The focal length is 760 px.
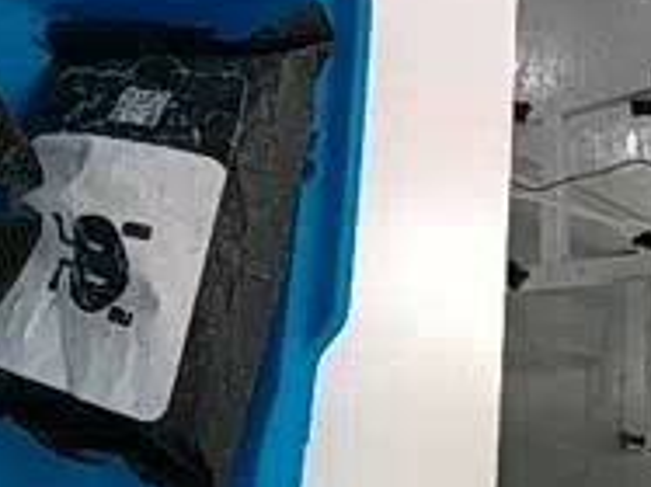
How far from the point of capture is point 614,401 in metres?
1.979

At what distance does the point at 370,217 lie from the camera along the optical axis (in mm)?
328

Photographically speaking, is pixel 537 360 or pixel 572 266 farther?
pixel 537 360

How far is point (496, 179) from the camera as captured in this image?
1.301 ft

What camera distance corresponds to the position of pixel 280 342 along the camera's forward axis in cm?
20.1

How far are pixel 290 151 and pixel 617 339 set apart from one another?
2.000 meters

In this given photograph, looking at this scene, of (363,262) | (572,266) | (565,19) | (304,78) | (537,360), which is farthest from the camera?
(565,19)

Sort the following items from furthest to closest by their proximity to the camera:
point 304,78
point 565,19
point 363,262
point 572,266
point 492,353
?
1. point 565,19
2. point 572,266
3. point 492,353
4. point 363,262
5. point 304,78

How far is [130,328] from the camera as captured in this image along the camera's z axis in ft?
0.578

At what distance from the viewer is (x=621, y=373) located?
6.604ft

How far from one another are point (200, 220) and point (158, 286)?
0.060ft

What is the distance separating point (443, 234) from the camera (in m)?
0.361

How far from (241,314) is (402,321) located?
0.161m

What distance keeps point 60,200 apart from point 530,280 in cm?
100.6

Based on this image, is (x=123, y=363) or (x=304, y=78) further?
(x=304, y=78)

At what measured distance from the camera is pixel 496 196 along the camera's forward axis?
0.394 meters

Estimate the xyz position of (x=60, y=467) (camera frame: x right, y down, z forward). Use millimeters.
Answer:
(-78, 66, 220)

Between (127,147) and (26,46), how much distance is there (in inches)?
2.63

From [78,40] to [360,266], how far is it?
6.01 inches

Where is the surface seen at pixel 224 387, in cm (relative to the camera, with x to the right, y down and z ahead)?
(-2.4, 3.4, 17.9)

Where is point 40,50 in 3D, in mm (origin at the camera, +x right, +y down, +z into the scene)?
(-89, -60, 226)

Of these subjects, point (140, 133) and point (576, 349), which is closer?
point (140, 133)

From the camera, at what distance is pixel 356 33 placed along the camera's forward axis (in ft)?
0.719
